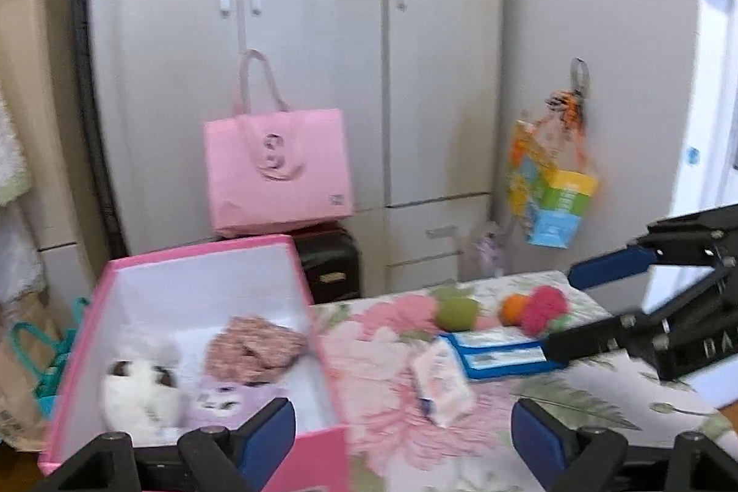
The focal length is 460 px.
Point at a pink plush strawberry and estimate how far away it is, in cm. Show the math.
Pixel: (547, 304)
Endpoints: (520, 325), (562, 293)
Apparent span = sqrt((562 - 520)^2 + (325 - 293)^2) = 53 px
Real span ≈ 5.8 cm
Distance from the camera = focal length * real span / apparent span = 460 * 5.8 / 53 = 50.3 cm
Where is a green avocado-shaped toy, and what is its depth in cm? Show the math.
Pixel: (455, 315)
Endpoints: (437, 309), (476, 319)
Apparent span = sqrt((476 - 437)^2 + (319 - 309)^2) = 40 px
Real span ≈ 4.5 cm
Distance from the camera = focal length * real span / apparent span = 460 * 4.5 / 40 = 51.8 cm
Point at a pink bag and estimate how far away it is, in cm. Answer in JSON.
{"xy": [276, 169], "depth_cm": 94.0}
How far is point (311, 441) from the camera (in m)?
0.252
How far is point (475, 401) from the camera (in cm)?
42.9
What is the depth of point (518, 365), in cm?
44.9
